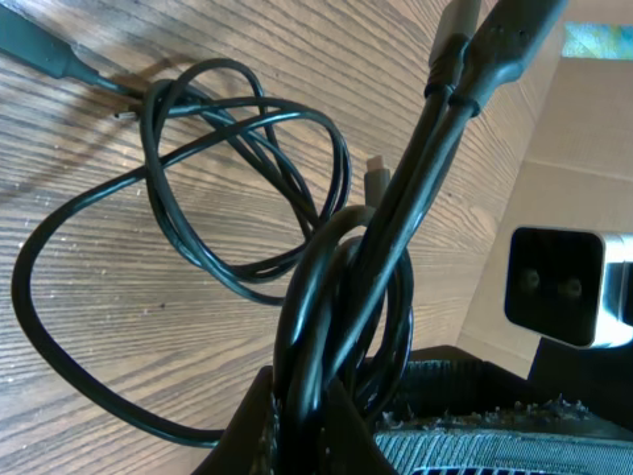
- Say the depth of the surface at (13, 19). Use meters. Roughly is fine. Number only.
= 0.14
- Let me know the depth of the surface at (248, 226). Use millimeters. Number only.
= 284
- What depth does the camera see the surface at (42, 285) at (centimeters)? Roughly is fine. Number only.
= 19
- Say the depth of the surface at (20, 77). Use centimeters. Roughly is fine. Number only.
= 16
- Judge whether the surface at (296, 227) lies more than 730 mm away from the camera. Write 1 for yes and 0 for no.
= 0
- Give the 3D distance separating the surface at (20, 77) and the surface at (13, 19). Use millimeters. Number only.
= 21
